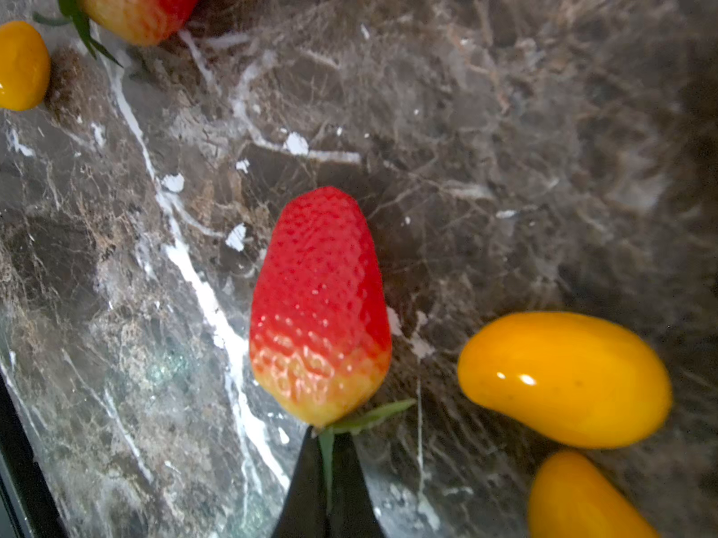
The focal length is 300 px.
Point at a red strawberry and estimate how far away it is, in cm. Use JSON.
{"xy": [319, 303], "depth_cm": 7.2}
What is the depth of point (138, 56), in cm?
13.2
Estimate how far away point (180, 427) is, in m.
0.132
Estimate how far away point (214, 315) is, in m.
0.122
